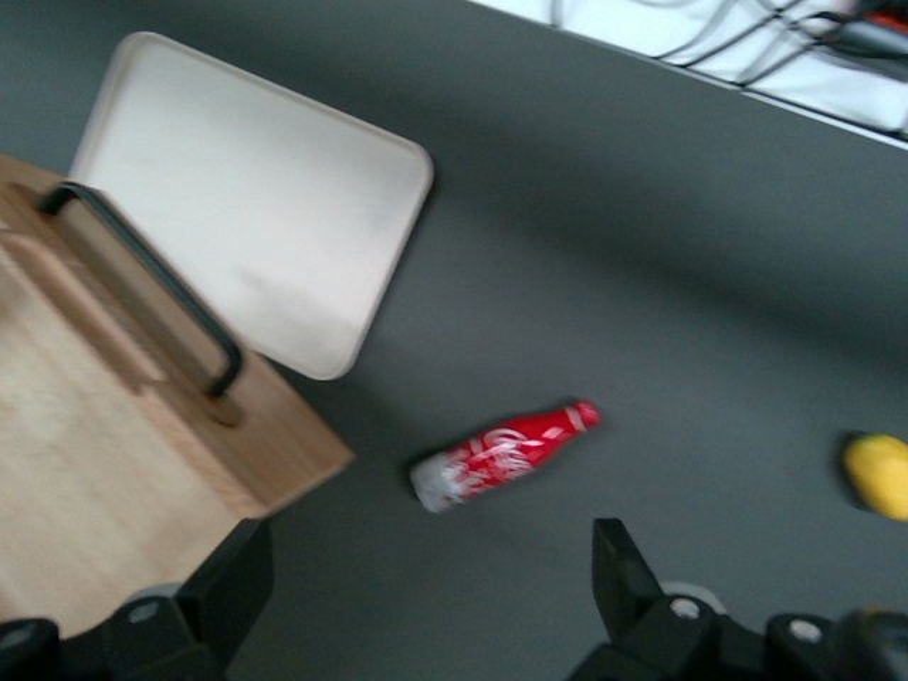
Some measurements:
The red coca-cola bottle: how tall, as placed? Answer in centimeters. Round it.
5
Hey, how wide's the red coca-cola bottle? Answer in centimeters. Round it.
5
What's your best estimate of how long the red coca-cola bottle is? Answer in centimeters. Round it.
20
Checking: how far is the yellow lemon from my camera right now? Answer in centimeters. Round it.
50
